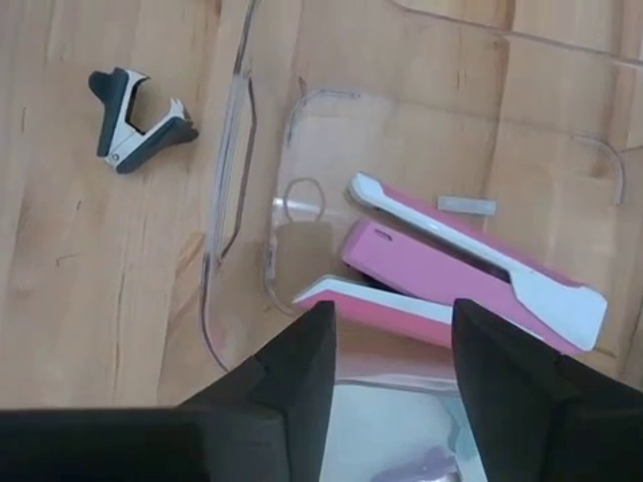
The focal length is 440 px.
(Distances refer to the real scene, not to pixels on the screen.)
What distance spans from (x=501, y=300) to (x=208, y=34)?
237 millimetres

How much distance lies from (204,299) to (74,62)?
0.524ft

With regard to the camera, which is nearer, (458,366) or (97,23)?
(458,366)

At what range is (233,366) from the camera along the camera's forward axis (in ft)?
0.89

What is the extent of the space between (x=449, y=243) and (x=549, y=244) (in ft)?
0.31

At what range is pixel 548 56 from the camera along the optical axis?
0.28 m

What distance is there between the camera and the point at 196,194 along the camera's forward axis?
271 mm

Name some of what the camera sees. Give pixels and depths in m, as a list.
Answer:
- remover [123,138]: 0.253 m
- pink-and-white stapler [469,273]: 0.240 m

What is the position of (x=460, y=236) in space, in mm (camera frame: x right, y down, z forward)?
(77, -3, 236)

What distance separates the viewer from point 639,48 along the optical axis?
282 millimetres

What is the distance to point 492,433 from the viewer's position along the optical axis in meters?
0.08

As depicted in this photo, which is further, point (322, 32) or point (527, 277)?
point (322, 32)

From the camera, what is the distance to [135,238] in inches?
10.60

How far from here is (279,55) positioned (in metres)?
0.27

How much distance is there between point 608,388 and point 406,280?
0.593 ft

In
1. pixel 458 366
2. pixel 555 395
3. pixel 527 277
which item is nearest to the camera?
pixel 555 395

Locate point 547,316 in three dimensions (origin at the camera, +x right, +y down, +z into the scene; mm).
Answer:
(132, 44, 242)

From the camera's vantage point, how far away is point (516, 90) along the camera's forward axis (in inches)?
10.96
